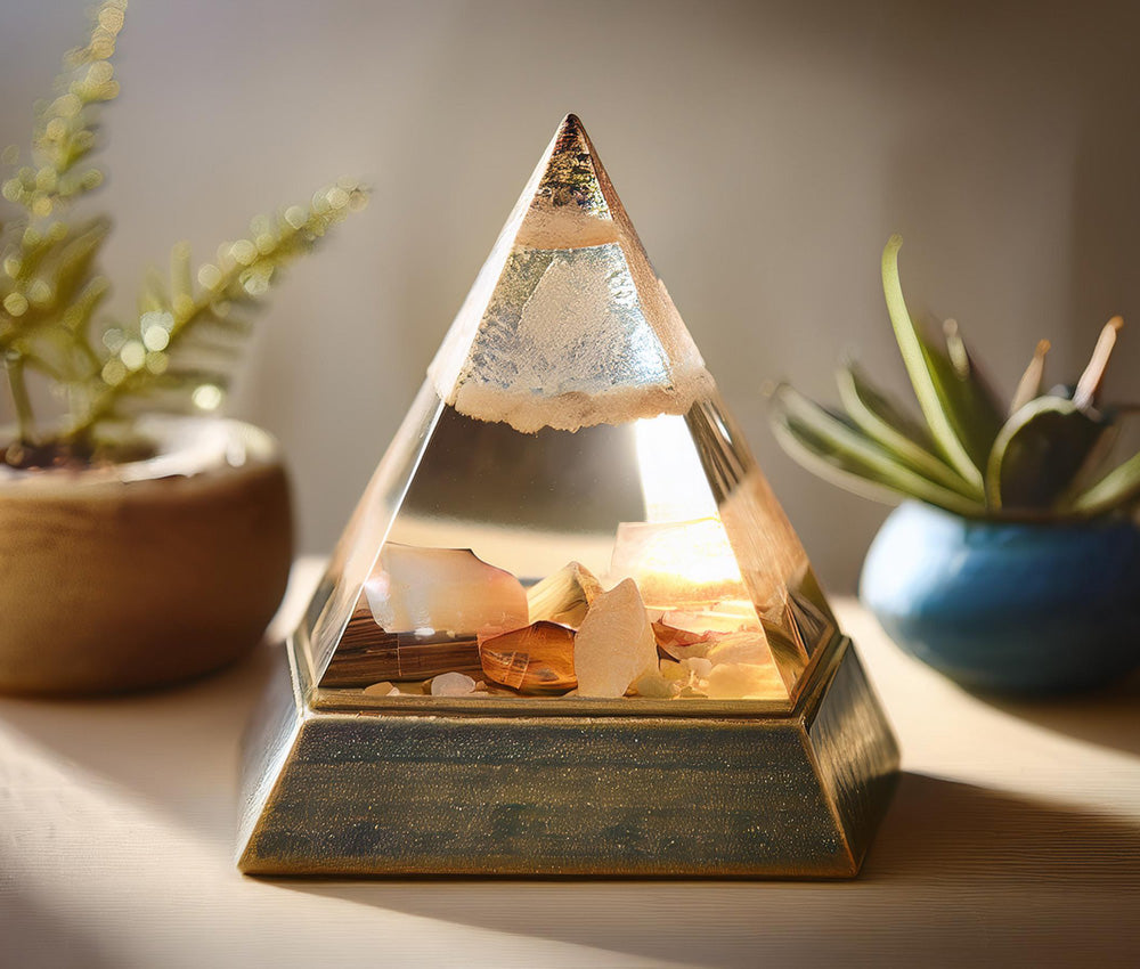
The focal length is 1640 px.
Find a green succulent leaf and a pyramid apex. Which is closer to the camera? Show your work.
Green succulent leaf: at (944, 383), depth ≈ 34.7 cm
Pyramid apex: at (569, 310), depth ≈ 27.4 cm
Compare the depths: 27.4 < 34.7
Closer: pyramid apex
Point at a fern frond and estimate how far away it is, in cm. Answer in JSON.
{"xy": [204, 315], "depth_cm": 34.3}
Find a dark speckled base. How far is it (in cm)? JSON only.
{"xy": [571, 790], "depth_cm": 26.8}
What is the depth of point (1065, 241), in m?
0.437
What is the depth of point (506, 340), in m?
0.274
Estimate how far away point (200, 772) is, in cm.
30.8
